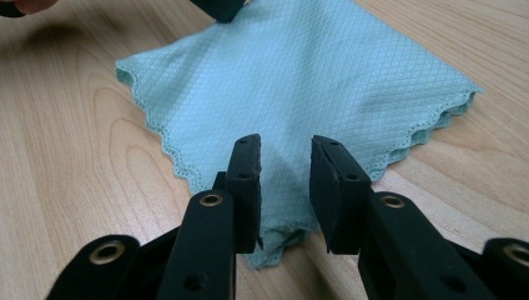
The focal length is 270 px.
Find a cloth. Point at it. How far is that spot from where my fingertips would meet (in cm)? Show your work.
Where the fingertips would meet: pixel (285, 165), depth ≈ 11.2 cm
Cloth: pixel (298, 75), depth ≈ 12.3 cm
Ahead = object depth - fingertip depth = 12.3 - 11.2 = 1.1 cm
Right of the fingertips ≈ 0.7 cm
Down from the fingertips ≈ -4.0 cm
Straight-line distance = √(ahead² + right² + down²) = √(1.1² + 0.7² + (-4.0)²) = 4.2 cm
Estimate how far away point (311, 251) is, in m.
0.101
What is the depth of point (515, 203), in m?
0.102
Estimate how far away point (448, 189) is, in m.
0.107
